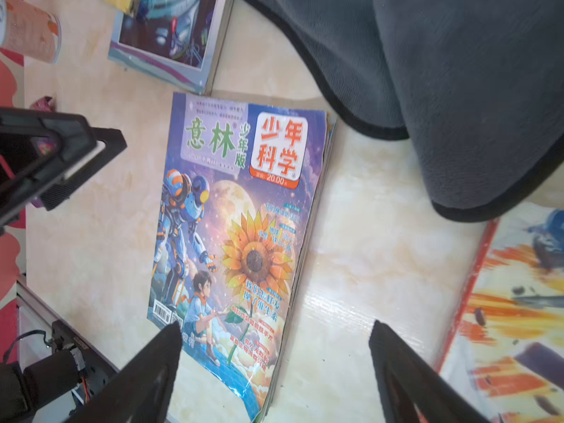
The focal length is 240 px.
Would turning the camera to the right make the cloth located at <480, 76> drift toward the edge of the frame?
No
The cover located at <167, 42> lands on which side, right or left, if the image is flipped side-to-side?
Right
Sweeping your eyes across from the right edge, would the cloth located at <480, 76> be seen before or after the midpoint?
Before
